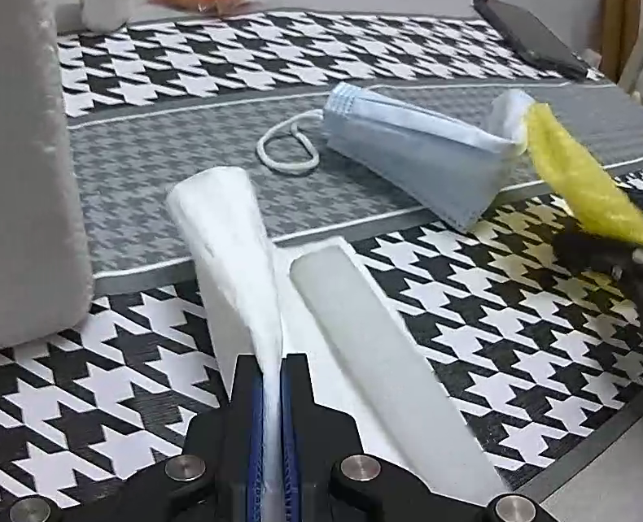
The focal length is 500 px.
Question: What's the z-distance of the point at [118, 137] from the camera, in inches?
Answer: I'd estimate 9.0 inches.

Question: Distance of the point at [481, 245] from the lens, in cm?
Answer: Its depth is about 22.3 centimetres.

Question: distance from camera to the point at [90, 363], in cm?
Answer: Maybe 14.8 centimetres.

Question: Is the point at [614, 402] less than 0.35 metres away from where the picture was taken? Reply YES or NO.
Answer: YES

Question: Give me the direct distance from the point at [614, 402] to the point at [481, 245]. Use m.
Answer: Roughly 0.094 metres in a straight line.

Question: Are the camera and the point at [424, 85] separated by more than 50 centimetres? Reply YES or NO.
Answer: NO

